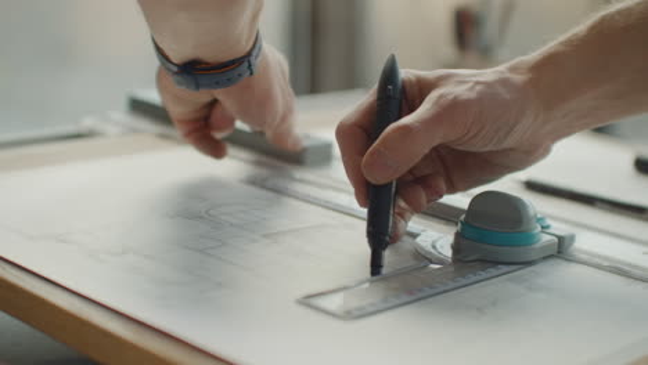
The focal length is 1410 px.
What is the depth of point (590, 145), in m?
1.29
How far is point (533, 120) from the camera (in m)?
0.95
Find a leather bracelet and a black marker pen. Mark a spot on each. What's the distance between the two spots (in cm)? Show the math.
Leather bracelet: pixel (211, 71), depth ≈ 106.7 cm
Black marker pen: pixel (387, 190), depth ≈ 89.0 cm
Offset in the image plane ≈ 15.4 cm
Depth offset = 106.7 − 89.0 = 17.7 cm
Straight-line distance = √(offset in the image plane² + depth offset²) = √(15.4² + 17.7²) = 23.5 cm
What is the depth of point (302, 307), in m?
0.82
